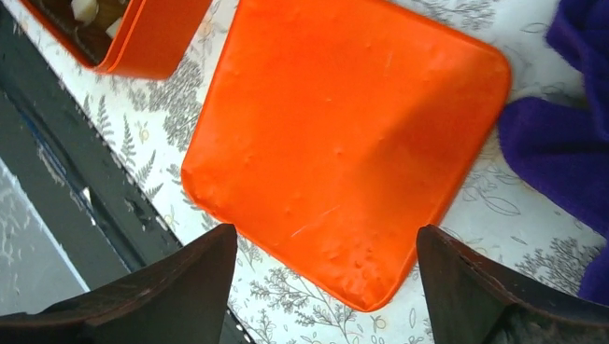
Tell me if the point at <567, 66> is beyond 52 centimetres from the camera. Return a boolean. False
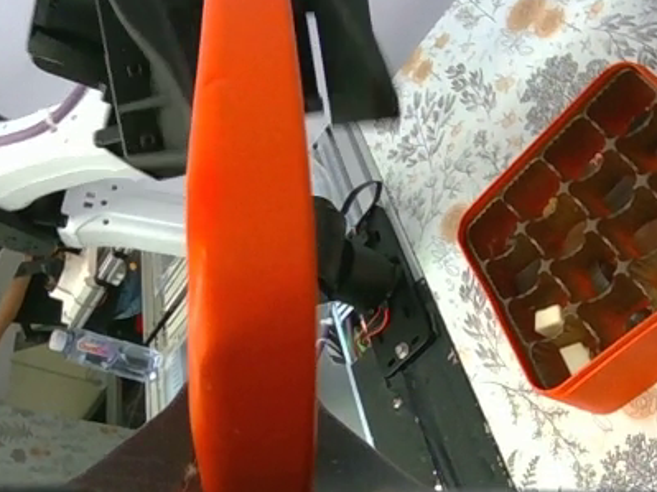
Tell me if the point at <12, 385> is beyond 160 centimetres from the camera. Return a boolean. True
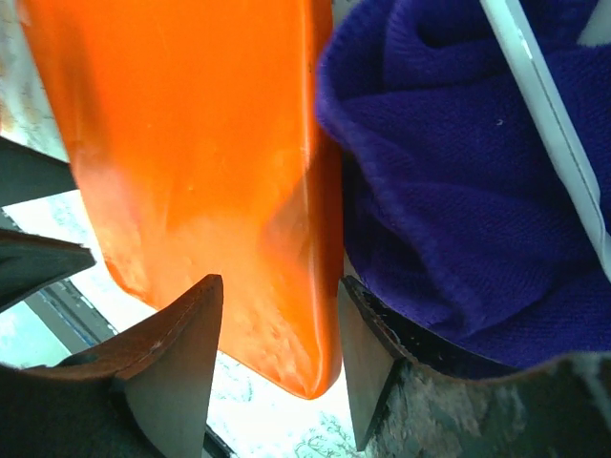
Tell me if the point at <433, 186> is beyond 6 centimetres from the camera. Return a boolean. True
